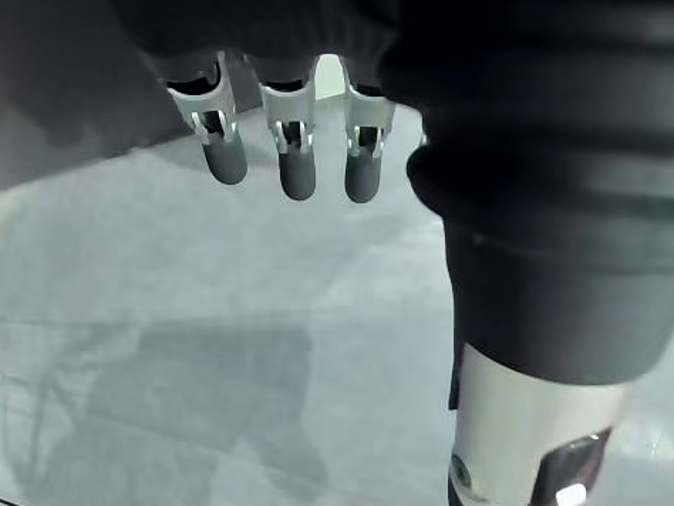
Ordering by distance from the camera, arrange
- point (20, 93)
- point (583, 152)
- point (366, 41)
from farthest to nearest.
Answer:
point (20, 93), point (366, 41), point (583, 152)

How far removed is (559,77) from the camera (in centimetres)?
4.4

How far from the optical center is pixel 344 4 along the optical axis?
64mm

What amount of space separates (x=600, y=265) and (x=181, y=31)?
81 millimetres

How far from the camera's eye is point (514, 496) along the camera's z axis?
79 millimetres

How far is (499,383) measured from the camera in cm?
6.5

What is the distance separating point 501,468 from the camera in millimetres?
76

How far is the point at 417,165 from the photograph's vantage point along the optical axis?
0.207ft

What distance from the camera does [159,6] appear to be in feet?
0.255

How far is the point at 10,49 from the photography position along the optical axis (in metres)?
0.199

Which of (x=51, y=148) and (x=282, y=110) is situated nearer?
(x=282, y=110)

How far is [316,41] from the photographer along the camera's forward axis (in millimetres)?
77

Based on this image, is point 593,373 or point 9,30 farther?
point 9,30

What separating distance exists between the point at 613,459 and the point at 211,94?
191 millimetres

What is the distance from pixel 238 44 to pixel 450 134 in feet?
0.166

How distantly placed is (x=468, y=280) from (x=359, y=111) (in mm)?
89

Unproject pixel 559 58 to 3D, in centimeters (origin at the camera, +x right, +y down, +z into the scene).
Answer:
(2.4, -2.1, 4.4)

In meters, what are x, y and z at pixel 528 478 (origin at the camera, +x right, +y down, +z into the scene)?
(0.034, 0.040, 0.074)

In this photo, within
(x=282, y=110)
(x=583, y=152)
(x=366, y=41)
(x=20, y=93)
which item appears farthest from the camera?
(x=20, y=93)

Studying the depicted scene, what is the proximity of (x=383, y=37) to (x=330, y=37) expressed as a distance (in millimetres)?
15

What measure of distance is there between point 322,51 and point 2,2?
0.157 m

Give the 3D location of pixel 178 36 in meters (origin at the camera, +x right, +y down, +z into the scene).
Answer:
(-0.029, -0.040, 0.084)

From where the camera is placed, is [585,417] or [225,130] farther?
[225,130]
